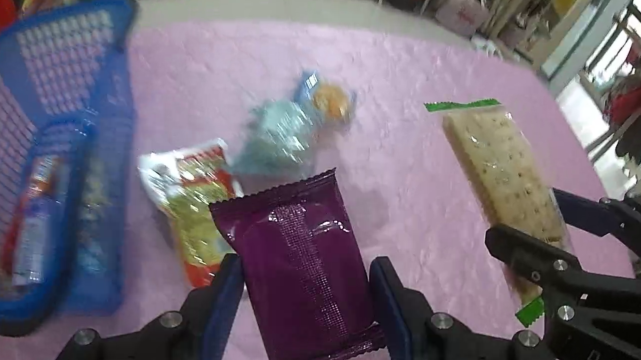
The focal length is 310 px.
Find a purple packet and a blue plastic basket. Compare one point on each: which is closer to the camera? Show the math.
Purple packet: at (293, 239), depth ≈ 10.5 cm
Blue plastic basket: at (48, 86), depth ≈ 23.0 cm
Depths: 10.5 < 23.0
Answer: purple packet
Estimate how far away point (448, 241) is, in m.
0.273
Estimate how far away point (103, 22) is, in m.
0.203
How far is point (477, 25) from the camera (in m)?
1.447
